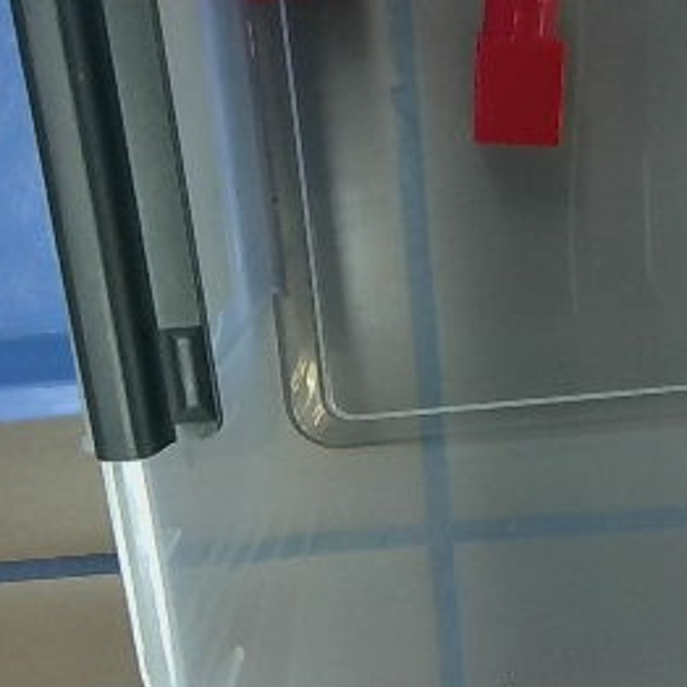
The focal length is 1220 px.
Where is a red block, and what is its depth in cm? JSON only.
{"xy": [520, 51], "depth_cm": 41.9}
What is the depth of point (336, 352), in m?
0.487
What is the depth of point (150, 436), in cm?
31.0
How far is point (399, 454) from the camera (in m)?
0.500
